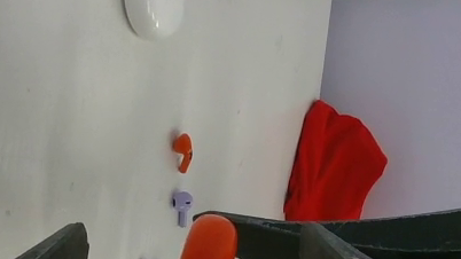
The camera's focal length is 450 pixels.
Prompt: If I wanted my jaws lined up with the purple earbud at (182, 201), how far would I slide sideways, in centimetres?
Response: About 0.9 cm to the left.

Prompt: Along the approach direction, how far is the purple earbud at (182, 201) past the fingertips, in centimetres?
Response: 12.2 cm ahead.

